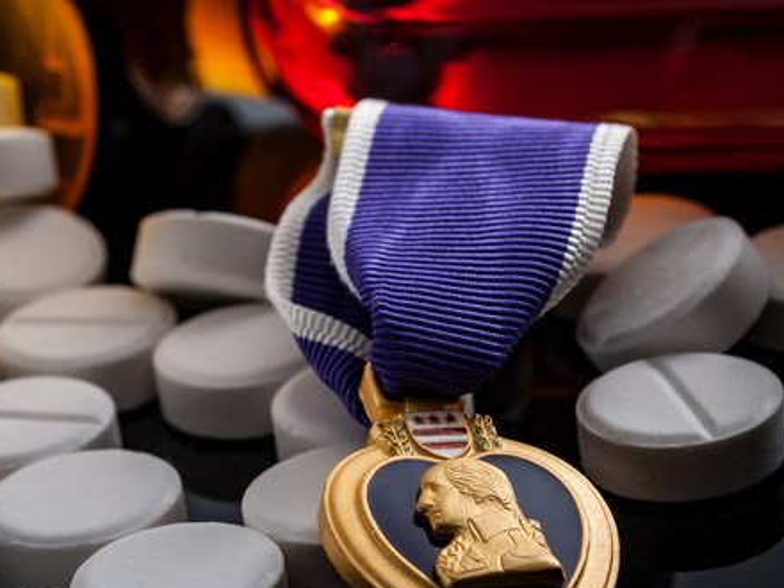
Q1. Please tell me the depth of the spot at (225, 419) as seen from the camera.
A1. About 0.156 m from the camera.

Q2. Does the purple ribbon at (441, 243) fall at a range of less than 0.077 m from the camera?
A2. no

